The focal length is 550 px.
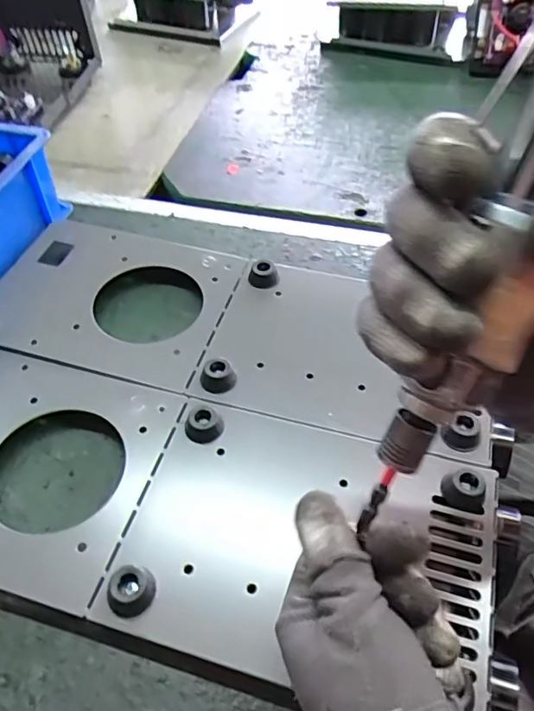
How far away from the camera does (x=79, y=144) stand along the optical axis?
0.63 m

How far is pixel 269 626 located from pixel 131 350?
215 millimetres

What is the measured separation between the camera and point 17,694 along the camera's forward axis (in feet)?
0.93

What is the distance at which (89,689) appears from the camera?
0.28 m

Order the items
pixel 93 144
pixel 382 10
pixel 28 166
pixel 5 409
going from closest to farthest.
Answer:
1. pixel 5 409
2. pixel 28 166
3. pixel 93 144
4. pixel 382 10

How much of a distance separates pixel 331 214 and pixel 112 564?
1.215 ft

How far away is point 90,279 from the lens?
0.46 meters

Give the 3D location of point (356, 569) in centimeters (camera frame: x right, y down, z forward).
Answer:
(3.6, 8.6, 22.0)

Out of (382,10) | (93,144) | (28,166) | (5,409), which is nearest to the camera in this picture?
(5,409)

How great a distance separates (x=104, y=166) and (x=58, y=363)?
304 millimetres

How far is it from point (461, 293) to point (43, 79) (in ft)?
2.45

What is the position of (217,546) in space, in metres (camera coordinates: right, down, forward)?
(-0.028, 0.110, 0.316)

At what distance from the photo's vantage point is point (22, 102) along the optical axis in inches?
25.03

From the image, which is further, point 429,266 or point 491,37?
point 491,37

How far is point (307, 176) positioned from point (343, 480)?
34.7 cm

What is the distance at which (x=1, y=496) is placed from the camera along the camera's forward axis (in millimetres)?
353

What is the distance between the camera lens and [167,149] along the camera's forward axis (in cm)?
61.3

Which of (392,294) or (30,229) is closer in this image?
(392,294)

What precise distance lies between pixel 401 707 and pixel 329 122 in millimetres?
592

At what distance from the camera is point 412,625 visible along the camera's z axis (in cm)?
22.4

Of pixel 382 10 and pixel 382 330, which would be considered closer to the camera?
pixel 382 330

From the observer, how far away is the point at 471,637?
0.929 feet

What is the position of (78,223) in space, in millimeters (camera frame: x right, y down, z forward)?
(-172, -120, 501)
